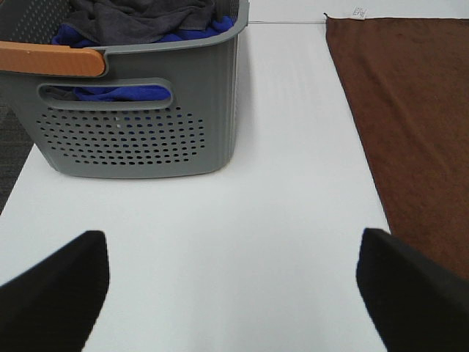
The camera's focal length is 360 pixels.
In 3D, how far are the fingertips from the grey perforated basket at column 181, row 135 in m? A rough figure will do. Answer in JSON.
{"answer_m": 0.28}
